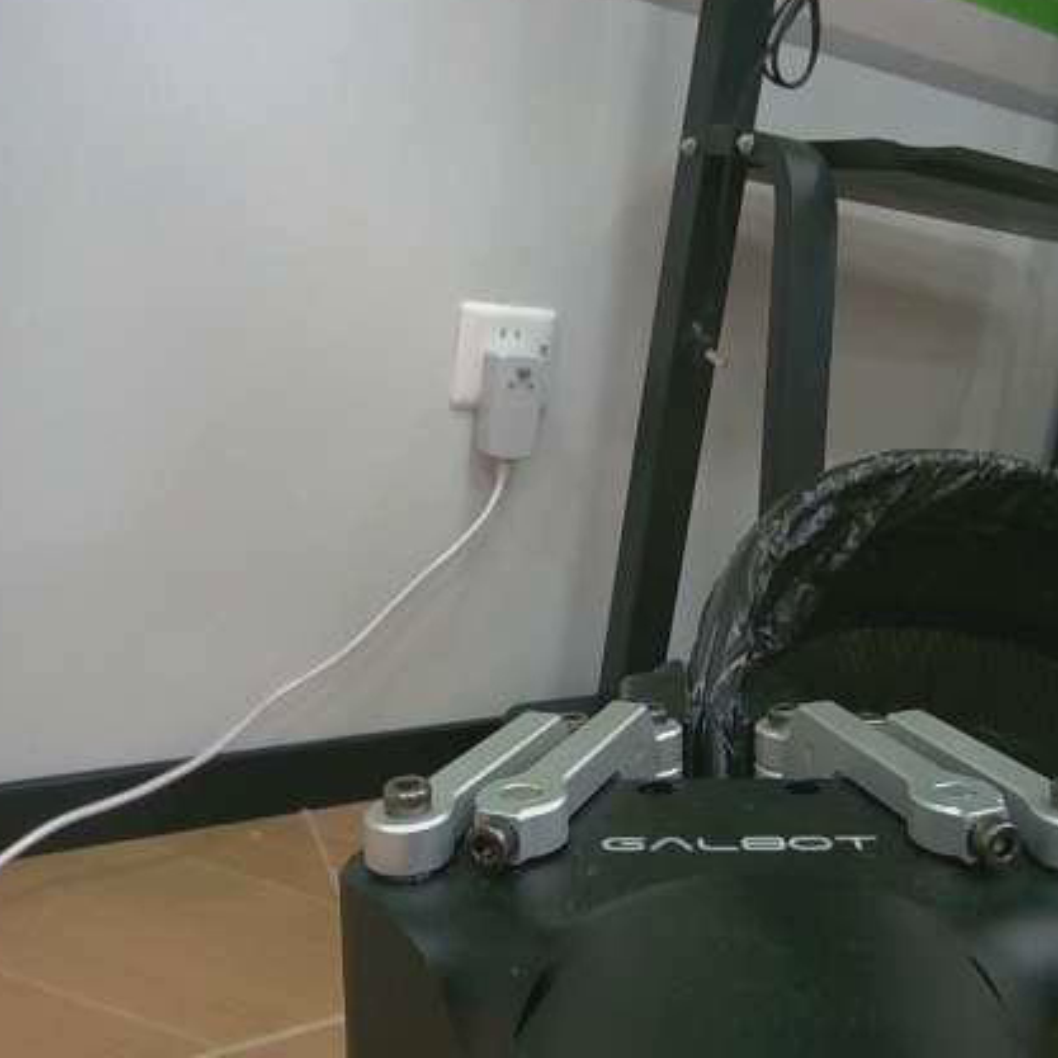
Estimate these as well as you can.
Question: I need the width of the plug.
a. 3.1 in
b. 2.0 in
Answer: b

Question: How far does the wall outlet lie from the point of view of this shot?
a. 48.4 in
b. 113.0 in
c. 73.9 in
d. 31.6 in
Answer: d

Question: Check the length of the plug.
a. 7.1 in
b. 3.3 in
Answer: b

